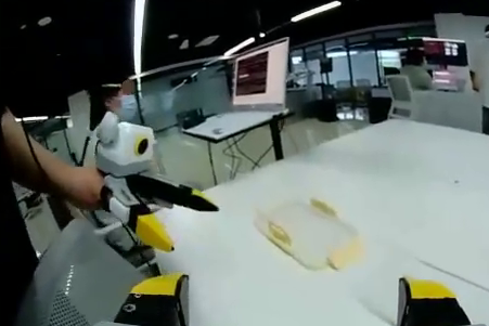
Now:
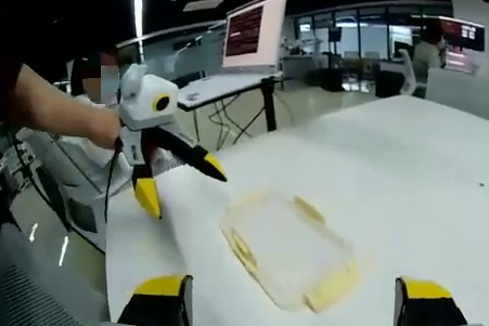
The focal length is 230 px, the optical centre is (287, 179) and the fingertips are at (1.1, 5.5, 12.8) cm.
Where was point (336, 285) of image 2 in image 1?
[349, 251]
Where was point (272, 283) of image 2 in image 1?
[303, 253]
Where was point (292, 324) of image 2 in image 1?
[320, 278]
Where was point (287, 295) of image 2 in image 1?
[314, 259]
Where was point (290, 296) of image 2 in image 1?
[316, 260]
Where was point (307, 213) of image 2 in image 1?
[322, 211]
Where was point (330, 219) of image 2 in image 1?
[339, 213]
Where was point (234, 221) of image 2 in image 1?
[270, 218]
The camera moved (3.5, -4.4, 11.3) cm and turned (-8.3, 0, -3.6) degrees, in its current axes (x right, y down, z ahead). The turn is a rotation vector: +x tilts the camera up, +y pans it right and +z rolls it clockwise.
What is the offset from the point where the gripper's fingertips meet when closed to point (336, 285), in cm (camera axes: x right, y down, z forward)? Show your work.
Same point in image 1: (349, 251)
Lens distortion: noticeable, but triangulation still works here
Without the rotation = (349, 251) rotated by (8.3, 0, 3.6) degrees = (343, 219)
Parallax in y = 219 - 285 = -66 px
Pixels from centre = 219 - 179 = 40 px
Depth = (focal length × move down - pixels from centre × move ahead) / parallax = (230 × (-4.4) - 40 × 11.3) / (-66) = (-1012 - 452) / (-66) = -1464 / (-66) = 22.2 cm
Right of the camera ≈ 5.2 cm
Down from the camera ≈ 11.3 cm
From the fingertips = (right, down, depth) - fingertips = (5.2, 11.3, 22.2) - (1.1, 5.5, 12.8) = (4.1, 5.8, 9.4) cm
Between the fingers? no
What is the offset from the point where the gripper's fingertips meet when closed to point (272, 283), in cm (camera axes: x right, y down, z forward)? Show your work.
Same point in image 1: (303, 253)
Lens distortion: small
Without the rotation = (303, 253) rotated by (8.3, 0, 3.6) degrees = (299, 218)
Parallax in y = 218 - 283 = -65 px
Pixels from centre = 218 - 179 = 39 px
Depth = (focal length × move down - pixels from centre × move ahead) / parallax = (230 × (-4.4) - 39 × 11.3) / (-65) = (-1012 - 440.7) / (-65) = -1452.7 / (-65) = 22.3 cm
Right of the camera ≈ -1.5 cm
Down from the camera ≈ 10.9 cm
From the fingertips = (right, down, depth) - fingertips = (-1.5, 10.9, 22.3) - (1.1, 5.5, 12.8) = (-2.6, 5.4, 9.5) cm
Between the fingers? no
